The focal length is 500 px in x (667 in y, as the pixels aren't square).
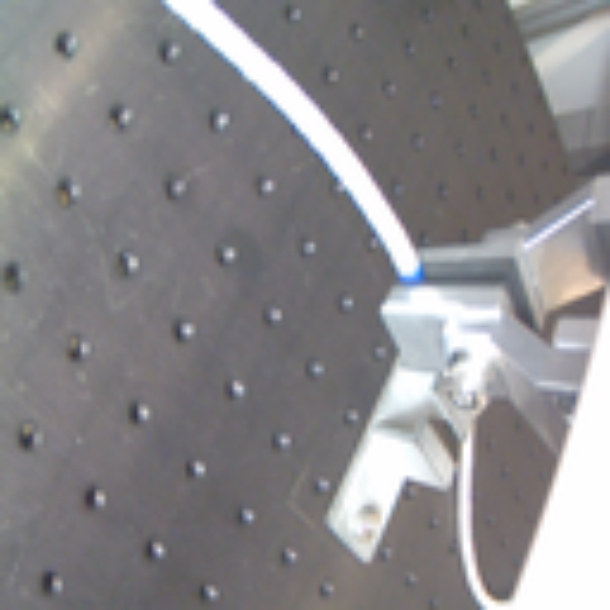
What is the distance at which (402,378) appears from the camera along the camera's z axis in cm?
20.9

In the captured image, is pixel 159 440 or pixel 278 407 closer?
pixel 159 440

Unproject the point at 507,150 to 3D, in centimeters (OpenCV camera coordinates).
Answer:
(12.2, -6.8, 27.2)

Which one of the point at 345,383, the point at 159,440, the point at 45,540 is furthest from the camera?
the point at 345,383

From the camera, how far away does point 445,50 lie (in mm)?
237

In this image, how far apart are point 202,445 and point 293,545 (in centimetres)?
4.9

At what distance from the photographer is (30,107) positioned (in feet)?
0.409

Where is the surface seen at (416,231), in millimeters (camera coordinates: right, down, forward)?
(53, -25, 221)

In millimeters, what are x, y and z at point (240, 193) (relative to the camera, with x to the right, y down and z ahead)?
(-20, -28, 167)

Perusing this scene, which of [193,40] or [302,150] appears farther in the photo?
[302,150]

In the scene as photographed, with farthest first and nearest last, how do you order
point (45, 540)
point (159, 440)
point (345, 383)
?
point (345, 383)
point (159, 440)
point (45, 540)

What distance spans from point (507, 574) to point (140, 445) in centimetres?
24.2

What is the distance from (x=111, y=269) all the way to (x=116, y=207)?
0.014m

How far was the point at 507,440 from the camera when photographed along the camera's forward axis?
27.3 centimetres

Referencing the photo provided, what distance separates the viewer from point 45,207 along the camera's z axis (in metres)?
0.128

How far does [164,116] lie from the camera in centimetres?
15.0

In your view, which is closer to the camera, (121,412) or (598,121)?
(121,412)

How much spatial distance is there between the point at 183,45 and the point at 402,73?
0.352 ft

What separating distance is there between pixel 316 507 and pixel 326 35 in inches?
5.49

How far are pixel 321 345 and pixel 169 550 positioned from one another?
0.079m

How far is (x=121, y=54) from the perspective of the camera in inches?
5.54

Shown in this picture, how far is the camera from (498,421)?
26.5 centimetres

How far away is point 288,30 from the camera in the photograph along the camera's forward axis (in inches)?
7.04
